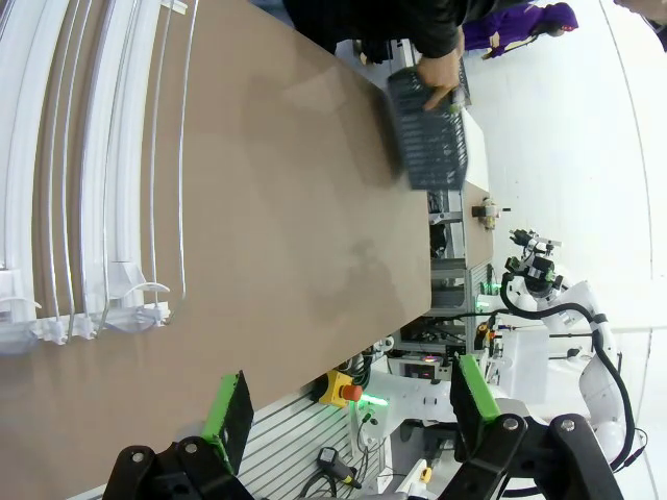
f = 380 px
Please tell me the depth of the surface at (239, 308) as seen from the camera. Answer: about 46.5 centimeters
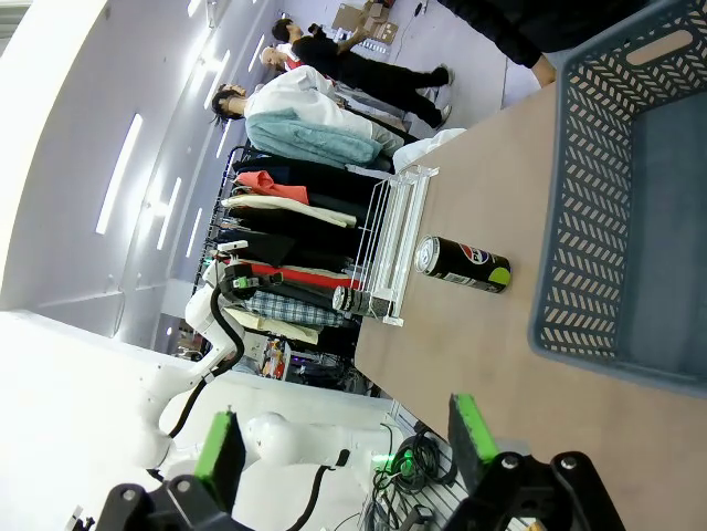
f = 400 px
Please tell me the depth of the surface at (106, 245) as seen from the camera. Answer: about 321.6 centimeters
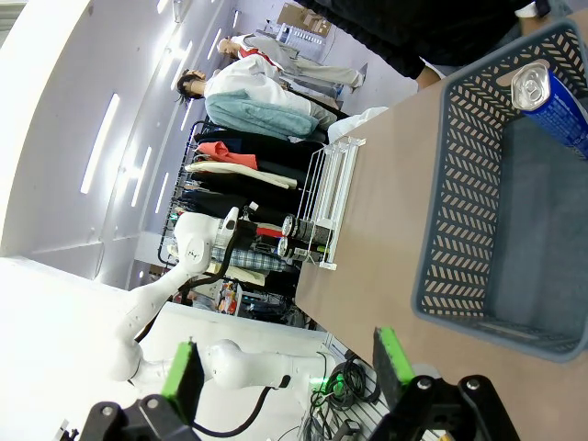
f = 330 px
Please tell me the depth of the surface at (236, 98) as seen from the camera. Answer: about 159.3 centimeters
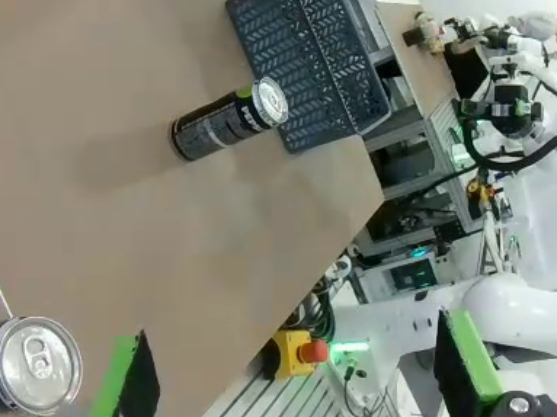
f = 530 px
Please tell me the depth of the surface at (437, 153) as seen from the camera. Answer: about 233.2 centimeters
